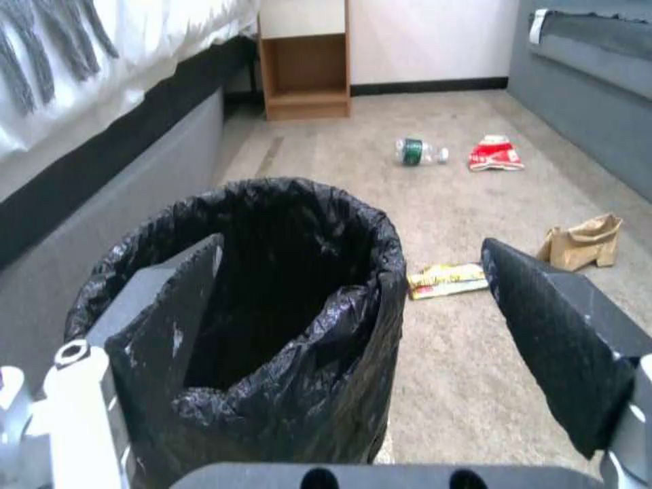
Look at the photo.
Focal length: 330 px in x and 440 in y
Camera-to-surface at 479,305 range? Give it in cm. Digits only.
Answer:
62.2
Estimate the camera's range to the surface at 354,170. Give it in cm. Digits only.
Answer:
111.1
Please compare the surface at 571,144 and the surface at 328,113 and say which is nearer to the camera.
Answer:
surface at 571,144
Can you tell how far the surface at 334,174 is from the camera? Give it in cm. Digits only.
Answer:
109.5
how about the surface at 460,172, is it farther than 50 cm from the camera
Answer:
Yes.
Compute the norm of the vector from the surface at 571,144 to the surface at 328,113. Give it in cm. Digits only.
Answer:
95.5
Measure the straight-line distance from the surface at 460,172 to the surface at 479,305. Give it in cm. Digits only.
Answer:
51.2
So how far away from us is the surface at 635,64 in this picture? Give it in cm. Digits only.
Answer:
84.8
